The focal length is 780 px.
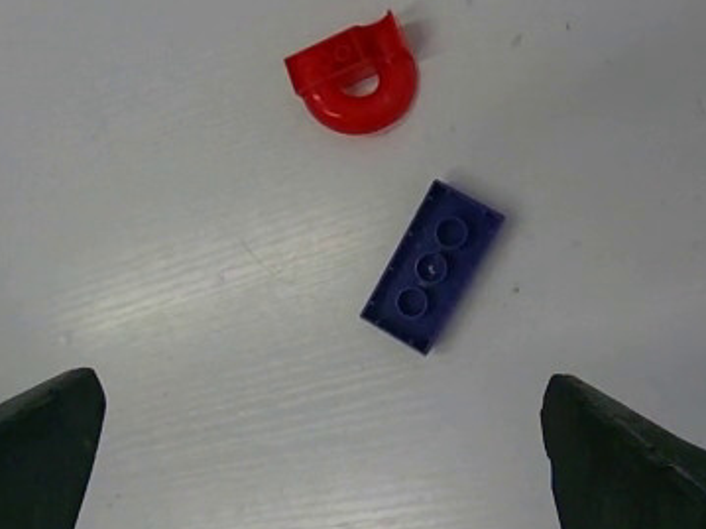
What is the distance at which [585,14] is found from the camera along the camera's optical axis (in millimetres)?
307

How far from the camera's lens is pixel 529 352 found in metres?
0.311

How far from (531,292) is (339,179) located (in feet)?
0.307

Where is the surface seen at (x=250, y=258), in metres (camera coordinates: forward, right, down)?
(0.343, -0.045, -0.002)

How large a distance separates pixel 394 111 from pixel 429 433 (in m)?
0.135

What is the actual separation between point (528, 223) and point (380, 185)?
6.3 centimetres

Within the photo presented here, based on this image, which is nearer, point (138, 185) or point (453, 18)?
point (453, 18)

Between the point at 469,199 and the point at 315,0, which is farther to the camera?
the point at 315,0

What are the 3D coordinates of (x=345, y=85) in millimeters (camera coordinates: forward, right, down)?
(329, -3, -75)

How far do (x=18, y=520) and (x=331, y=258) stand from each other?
22.8 cm

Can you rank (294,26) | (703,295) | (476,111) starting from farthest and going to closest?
(294,26) → (476,111) → (703,295)

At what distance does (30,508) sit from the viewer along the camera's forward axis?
0.117 meters

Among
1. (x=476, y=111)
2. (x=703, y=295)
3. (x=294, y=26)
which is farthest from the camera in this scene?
(x=294, y=26)

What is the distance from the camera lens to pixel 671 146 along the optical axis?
0.977ft

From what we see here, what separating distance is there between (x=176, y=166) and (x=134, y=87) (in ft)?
0.140

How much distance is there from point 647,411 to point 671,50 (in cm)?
13.9

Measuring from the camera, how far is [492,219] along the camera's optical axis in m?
0.310

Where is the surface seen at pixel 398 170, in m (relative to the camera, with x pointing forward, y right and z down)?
(0.326, 0.019, -0.039)

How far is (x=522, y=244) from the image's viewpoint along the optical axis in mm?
312

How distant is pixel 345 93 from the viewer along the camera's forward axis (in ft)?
1.072

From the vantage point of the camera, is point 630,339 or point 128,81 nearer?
point 630,339

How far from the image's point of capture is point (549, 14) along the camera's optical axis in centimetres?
31.1

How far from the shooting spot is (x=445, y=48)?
0.322 metres
